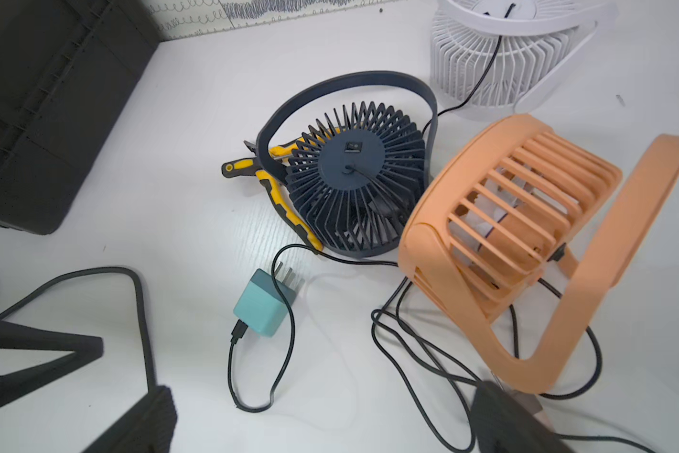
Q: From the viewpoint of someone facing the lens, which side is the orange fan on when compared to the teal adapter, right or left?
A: Left
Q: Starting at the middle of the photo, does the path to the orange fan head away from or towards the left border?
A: Away from
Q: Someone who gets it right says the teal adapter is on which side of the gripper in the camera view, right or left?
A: Left
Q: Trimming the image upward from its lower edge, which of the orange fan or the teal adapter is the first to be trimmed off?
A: The teal adapter
